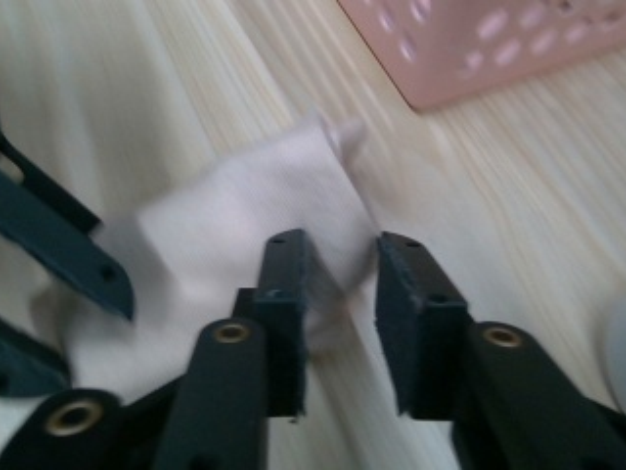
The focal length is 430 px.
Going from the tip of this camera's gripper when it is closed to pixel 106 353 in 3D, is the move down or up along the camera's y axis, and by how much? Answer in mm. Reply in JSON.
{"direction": "down", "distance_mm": 20}

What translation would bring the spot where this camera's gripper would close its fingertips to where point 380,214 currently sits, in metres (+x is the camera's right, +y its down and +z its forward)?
(0.017, -0.013, 0.028)

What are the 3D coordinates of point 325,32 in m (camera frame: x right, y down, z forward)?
(0.005, -0.083, 0.174)

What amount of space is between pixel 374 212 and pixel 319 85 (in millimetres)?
56

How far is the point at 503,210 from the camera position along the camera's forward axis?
143mm

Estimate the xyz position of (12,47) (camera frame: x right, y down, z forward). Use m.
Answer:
(-0.119, -0.074, 0.164)

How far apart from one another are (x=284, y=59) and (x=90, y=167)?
0.083 m

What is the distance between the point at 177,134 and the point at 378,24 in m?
0.082

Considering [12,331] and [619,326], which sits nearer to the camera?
[12,331]

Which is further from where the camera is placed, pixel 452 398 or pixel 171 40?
pixel 171 40

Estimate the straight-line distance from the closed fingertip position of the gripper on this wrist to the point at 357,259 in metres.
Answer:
0.017

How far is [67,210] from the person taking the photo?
102 millimetres

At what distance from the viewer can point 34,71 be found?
15.9cm

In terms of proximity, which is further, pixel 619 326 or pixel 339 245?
pixel 619 326

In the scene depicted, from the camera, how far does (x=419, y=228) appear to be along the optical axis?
139 mm

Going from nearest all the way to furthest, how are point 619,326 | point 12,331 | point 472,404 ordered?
1. point 472,404
2. point 12,331
3. point 619,326

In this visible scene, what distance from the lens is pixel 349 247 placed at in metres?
0.093

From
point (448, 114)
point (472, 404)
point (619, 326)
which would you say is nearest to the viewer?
point (472, 404)

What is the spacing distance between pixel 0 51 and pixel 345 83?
13.6 cm

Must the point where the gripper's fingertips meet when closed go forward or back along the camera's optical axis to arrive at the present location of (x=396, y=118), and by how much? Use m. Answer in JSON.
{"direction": "forward", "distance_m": 0.044}

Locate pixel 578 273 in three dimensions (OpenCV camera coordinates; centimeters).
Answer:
(8.3, 1.2, 13.6)

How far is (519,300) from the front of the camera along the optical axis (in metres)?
0.131

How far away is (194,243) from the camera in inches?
3.80

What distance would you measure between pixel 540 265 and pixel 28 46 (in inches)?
8.10

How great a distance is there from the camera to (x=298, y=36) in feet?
0.564

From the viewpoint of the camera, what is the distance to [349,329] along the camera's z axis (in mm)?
123

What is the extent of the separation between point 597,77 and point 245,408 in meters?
0.188
